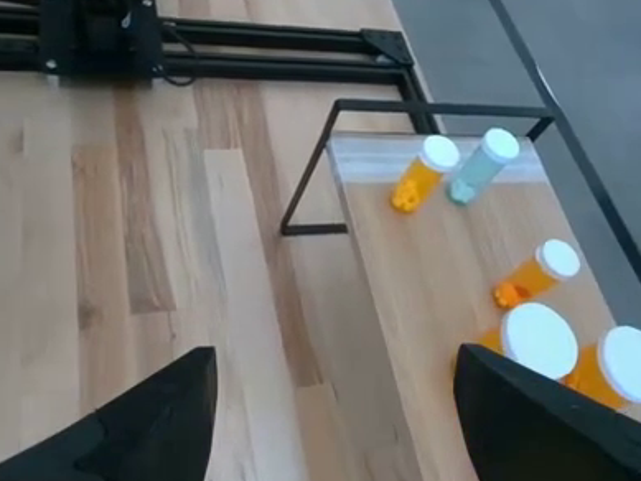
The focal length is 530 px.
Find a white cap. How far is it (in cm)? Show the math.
Location: (539, 346)
Edge pixels: (502, 320), (576, 356)
Span in pixels = sqrt((576 - 502)**2 + (356 - 320)**2) = 82 px
Actual span ~ 4.7 cm
Distance = focal length * actual span / span in pixels = 530 * 4.7 / 82 = 30.4 cm
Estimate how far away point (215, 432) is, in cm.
44.0
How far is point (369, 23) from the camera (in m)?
0.739
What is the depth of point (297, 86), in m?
0.649
